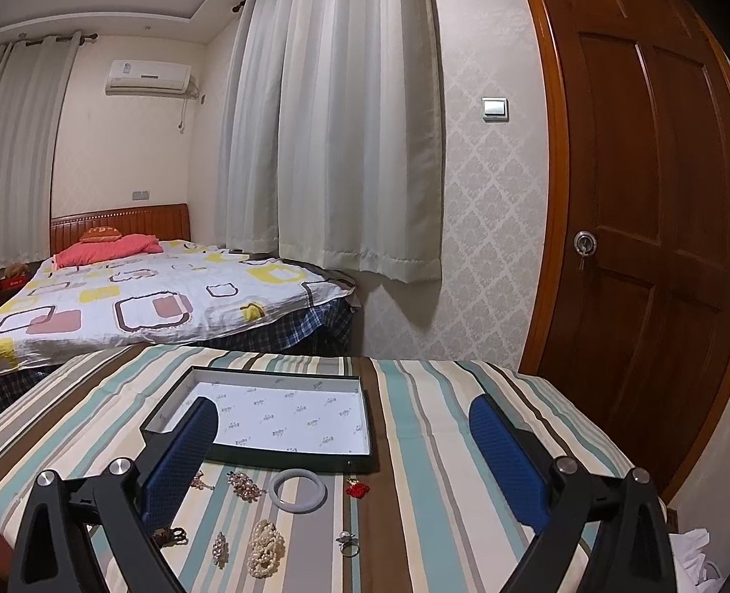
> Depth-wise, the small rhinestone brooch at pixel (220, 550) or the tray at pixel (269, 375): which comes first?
The small rhinestone brooch.
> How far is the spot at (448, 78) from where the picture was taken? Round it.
88 cm.
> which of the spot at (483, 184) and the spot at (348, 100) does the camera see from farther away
The spot at (348, 100).
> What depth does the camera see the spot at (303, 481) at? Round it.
34 cm.
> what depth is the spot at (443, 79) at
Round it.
89 cm.
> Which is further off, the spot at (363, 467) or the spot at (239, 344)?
The spot at (239, 344).
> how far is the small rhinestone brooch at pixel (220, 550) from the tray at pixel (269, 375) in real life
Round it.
35 cm.
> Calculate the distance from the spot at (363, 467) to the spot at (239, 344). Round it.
74 cm.
